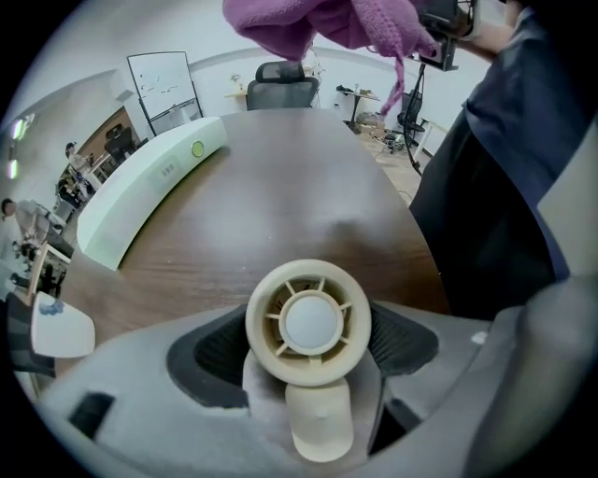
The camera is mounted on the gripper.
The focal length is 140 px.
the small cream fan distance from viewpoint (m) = 0.06
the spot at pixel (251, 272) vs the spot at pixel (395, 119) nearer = spot at pixel (251, 272)
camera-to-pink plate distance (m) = no pink plate in this image
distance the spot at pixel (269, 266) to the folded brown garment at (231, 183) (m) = no folded brown garment visible
